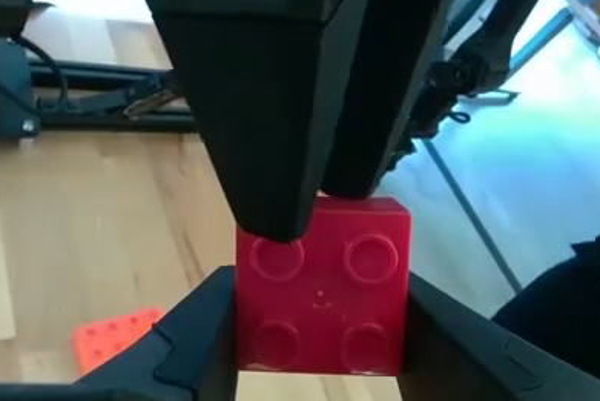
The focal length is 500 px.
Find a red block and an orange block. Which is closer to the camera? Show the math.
Red block: at (323, 283), depth: about 9.4 cm
Orange block: at (105, 337), depth: about 36.7 cm
Comparison: 9.4 < 36.7
Closer: red block
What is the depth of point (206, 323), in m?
0.076
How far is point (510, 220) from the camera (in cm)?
240.3
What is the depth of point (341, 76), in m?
0.075
